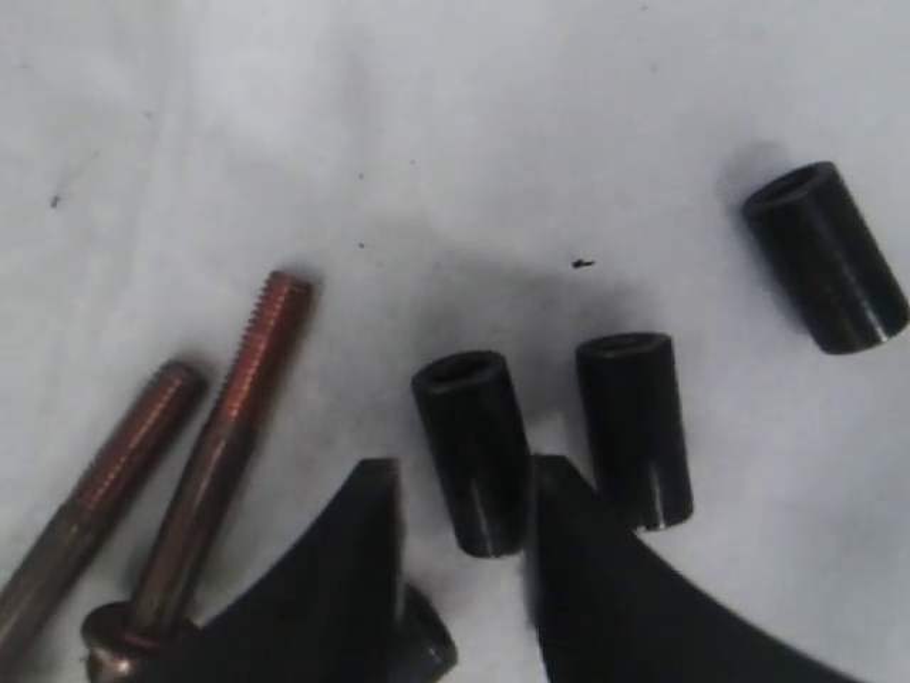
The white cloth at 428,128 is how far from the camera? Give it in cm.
The white cloth at 428,128 sits about 13.7 centimetres away.
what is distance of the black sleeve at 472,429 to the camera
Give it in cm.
12.4 centimetres, roughly.
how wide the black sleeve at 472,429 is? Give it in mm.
The black sleeve at 472,429: about 17 millimetres.
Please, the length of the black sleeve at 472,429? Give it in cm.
It measures roughly 3.8 centimetres.
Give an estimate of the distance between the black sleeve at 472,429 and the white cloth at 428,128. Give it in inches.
Looks like 2.3 inches.
